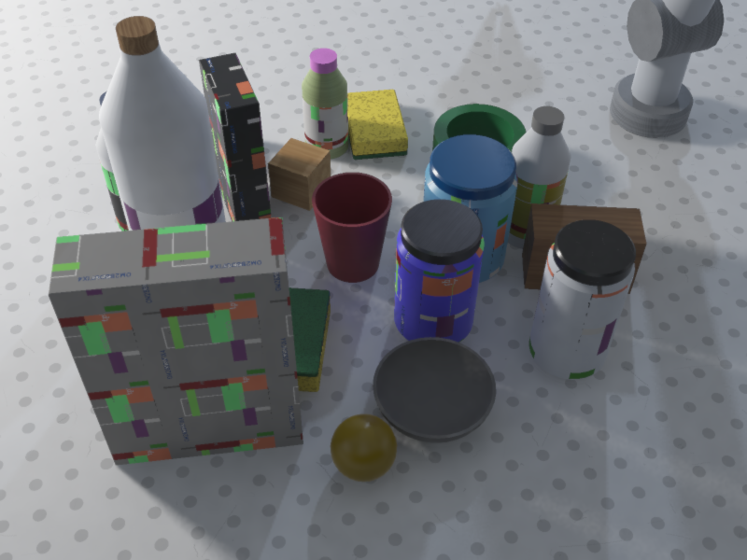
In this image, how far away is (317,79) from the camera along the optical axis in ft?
3.238

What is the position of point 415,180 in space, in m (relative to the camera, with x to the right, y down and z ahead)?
(0.048, -0.114, 1.034)

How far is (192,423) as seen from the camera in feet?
2.461

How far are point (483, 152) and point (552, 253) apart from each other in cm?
14.0

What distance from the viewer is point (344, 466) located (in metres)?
0.743

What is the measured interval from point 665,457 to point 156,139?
1.679 ft

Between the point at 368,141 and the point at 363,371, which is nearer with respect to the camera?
the point at 363,371

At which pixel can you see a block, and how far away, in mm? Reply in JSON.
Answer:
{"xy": [298, 173], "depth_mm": 966}

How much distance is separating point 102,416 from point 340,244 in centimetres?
28.0

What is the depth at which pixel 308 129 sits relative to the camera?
1.036m

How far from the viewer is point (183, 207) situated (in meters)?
0.770

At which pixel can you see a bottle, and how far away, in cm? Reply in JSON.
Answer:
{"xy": [325, 104], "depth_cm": 99.9}

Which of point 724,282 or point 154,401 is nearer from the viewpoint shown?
point 154,401

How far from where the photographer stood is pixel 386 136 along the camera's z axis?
1047mm

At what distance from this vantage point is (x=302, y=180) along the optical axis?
0.969 m

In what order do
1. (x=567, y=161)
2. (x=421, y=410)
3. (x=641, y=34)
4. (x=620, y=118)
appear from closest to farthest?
(x=421, y=410) → (x=567, y=161) → (x=641, y=34) → (x=620, y=118)

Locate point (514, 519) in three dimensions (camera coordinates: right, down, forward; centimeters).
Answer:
(11.7, 20.0, 75.1)

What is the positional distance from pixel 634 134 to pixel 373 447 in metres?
0.571

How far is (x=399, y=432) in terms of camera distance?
31.78 inches
